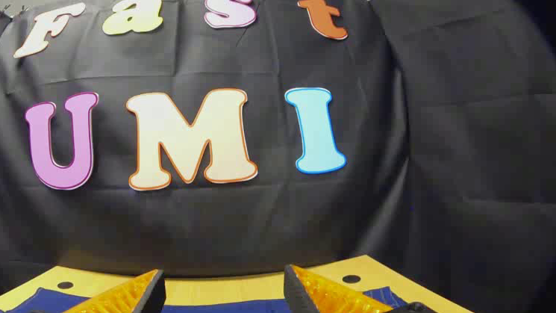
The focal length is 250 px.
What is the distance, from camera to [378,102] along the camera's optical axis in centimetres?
91.2

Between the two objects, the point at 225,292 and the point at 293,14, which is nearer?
the point at 225,292

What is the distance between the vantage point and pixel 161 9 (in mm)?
663

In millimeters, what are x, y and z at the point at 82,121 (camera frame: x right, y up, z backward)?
(-575, 132, -535)

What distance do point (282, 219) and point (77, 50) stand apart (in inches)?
38.76

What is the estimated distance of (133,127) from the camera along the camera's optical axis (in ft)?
1.975

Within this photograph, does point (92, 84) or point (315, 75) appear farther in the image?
point (315, 75)

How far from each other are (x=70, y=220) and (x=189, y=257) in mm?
424

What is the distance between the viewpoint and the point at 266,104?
2.490 feet

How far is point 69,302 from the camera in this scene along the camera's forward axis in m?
0.335

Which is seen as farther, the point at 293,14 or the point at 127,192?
the point at 293,14

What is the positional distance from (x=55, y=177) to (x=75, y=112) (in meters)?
0.247

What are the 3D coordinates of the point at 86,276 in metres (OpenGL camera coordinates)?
(-0.608, -0.459, -0.507)

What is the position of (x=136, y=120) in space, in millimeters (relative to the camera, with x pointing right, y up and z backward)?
(-408, 126, -605)

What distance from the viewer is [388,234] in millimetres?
906

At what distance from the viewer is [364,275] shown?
0.661 m

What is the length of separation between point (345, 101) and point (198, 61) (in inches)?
21.63

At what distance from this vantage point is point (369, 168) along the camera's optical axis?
87.7 cm

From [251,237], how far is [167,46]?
0.765 m

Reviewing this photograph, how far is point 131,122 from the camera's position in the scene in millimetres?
600

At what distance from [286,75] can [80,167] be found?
75.7 cm
